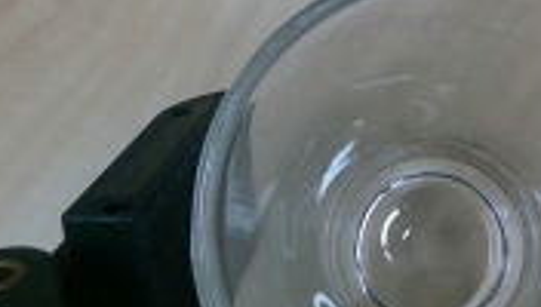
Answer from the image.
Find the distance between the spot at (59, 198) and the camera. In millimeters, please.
roughly 229 mm
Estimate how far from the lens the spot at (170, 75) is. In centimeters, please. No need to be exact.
roughly 23 cm
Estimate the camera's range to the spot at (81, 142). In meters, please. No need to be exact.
roughly 0.23 m
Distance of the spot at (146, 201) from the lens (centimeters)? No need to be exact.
roughly 8 cm
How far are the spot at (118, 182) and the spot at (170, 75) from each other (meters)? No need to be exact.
roughly 0.15 m
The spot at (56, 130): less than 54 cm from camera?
yes
